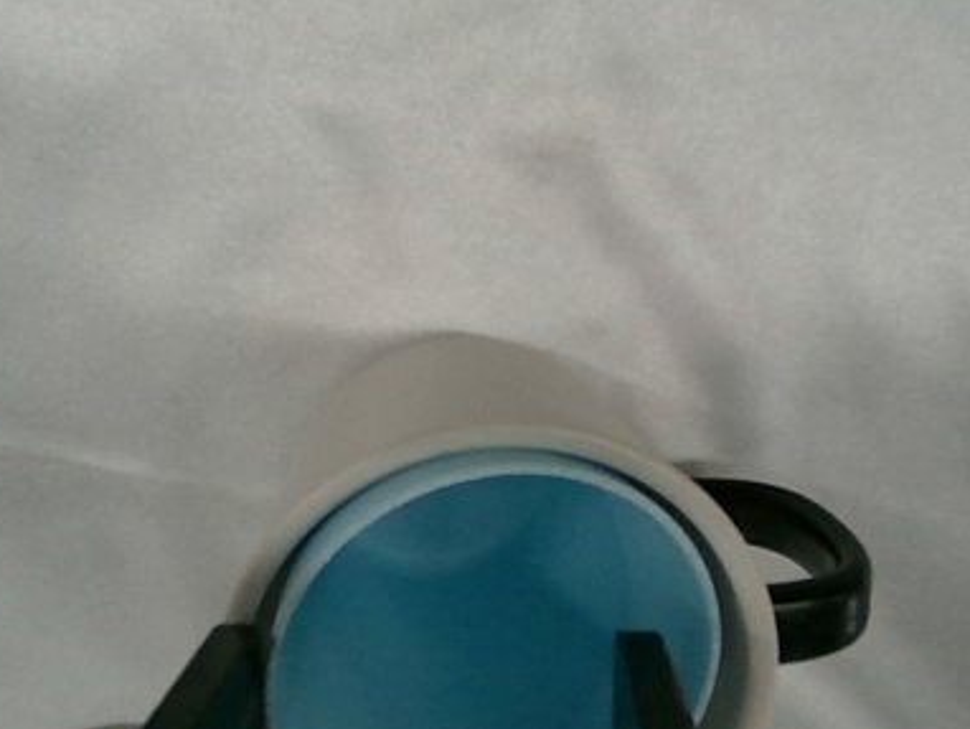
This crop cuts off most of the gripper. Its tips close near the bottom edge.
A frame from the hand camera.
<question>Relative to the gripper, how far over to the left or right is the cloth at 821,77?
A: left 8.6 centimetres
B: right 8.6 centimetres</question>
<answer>B</answer>
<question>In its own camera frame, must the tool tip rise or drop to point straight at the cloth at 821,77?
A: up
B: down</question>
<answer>A</answer>
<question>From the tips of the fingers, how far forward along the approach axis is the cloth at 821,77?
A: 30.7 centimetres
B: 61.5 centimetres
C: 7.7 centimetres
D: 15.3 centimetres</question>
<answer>C</answer>
